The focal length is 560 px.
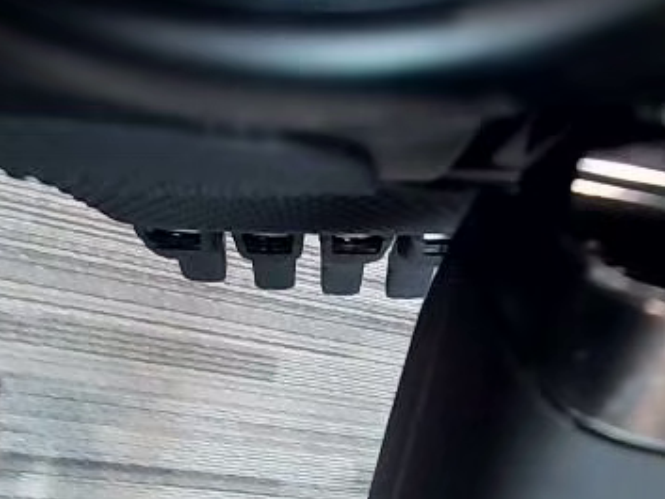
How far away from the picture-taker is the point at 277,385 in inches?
21.51

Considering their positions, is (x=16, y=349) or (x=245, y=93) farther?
(x=16, y=349)

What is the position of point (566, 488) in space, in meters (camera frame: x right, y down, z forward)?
(0.017, 0.018, 0.040)

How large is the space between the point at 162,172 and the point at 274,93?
0.059 feet

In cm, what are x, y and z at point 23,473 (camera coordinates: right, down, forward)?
(-26.7, 19.1, 45.5)

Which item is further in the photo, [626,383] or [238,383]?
[238,383]

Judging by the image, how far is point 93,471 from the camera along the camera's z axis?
0.472 meters

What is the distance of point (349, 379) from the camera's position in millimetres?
572

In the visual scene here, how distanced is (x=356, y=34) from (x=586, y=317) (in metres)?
0.027

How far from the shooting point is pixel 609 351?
3.9 centimetres

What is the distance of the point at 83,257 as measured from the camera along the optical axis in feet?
1.693

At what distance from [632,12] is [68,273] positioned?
534 millimetres

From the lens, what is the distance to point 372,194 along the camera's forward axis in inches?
2.33

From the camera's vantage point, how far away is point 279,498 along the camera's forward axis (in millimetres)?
519

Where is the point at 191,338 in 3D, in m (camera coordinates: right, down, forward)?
(-0.136, 0.085, 0.530)

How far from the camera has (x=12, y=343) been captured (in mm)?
477

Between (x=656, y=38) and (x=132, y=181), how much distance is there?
4.9cm

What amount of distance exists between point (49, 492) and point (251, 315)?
0.240 m

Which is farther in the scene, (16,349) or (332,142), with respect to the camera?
(16,349)

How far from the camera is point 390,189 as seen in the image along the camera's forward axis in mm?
57

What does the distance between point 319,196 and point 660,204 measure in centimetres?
3.2
